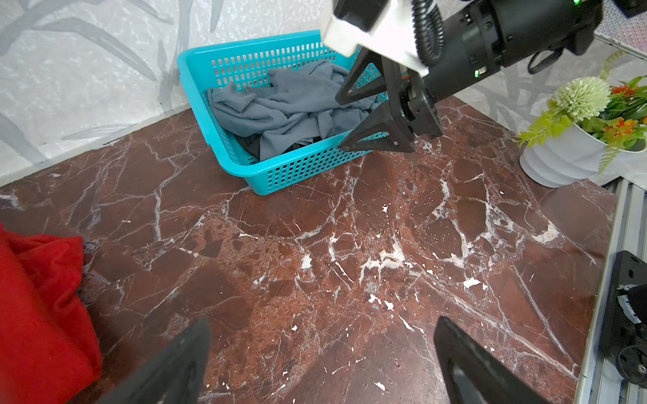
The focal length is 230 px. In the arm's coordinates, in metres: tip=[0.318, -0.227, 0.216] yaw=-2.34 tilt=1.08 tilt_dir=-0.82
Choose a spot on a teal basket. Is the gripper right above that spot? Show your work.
Teal basket: at (239, 62)
Spot straight below the gripper: (302, 356)
Error right in the image ≈ -0.131 m
Error up in the image ≈ 0.406 m
Image right, in the arm's axes = (cos(yaw), sin(yaw)) = (cos(-2.34), sin(-2.34)) = (-0.696, -0.718)
Image up, in the arm's axes = (-sin(yaw), cos(yaw)) = (0.718, -0.696)
Move = error right × image right + error up × image up = -0.131 × (-0.696, -0.718) + 0.406 × (0.718, -0.696) = (0.383, -0.189) m
Goal = tip + move = (0.318, -0.227) + (0.383, -0.189) = (0.701, -0.416) m
Distance to move = √(0.383² + (-0.189)²) = 0.427 m
Lined up (within 0.02 m)? 0.427 ≥ 0.02, so no
